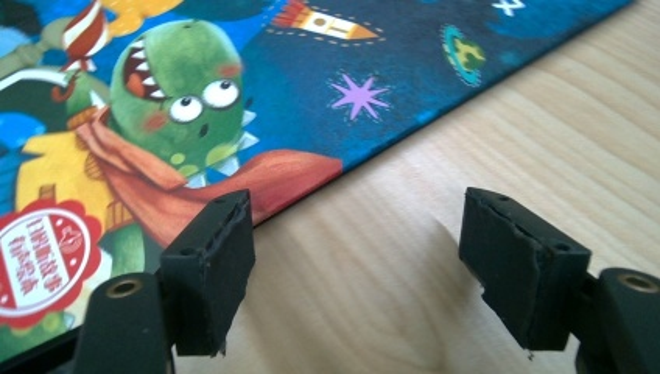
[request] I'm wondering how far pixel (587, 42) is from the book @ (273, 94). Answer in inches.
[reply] 5.4
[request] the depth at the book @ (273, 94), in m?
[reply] 0.117
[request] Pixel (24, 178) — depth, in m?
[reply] 0.101
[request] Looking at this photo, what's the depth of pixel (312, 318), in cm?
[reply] 9.8
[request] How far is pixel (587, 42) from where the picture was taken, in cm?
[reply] 14.4
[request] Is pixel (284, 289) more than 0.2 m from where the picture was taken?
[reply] No
